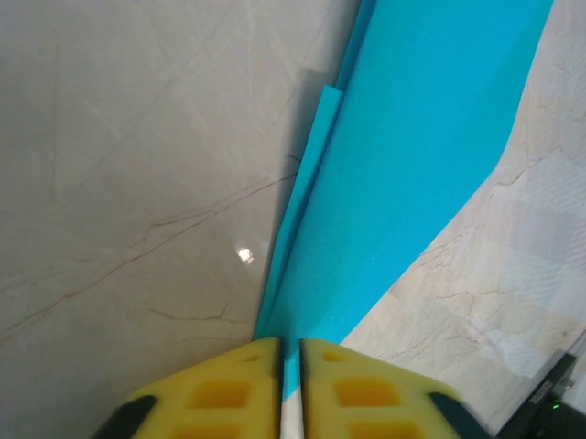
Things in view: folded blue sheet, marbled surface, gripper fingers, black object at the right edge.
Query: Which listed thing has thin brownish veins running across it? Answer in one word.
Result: Surface
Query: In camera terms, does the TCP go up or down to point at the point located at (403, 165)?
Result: Should be up.
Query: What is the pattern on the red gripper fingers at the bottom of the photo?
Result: The gripper fingers are yellow, not red, and have recessed rectangles on them.
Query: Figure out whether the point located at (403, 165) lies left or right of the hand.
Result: Right.
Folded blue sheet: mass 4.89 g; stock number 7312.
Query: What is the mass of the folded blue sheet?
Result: 4.89 g
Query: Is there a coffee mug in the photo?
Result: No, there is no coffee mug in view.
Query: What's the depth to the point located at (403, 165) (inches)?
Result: Its depth is about 3.9 in.
